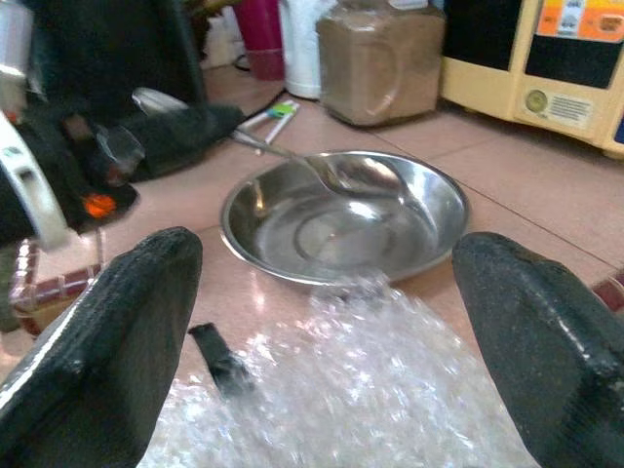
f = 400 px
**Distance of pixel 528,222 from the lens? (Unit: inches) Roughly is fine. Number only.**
11

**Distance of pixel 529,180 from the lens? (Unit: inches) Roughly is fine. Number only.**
12

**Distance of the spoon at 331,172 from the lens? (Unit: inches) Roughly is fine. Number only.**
13

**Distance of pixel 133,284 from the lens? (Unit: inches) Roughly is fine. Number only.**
3

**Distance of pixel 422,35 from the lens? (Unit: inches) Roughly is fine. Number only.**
15

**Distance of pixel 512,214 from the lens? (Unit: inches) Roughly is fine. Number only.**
11

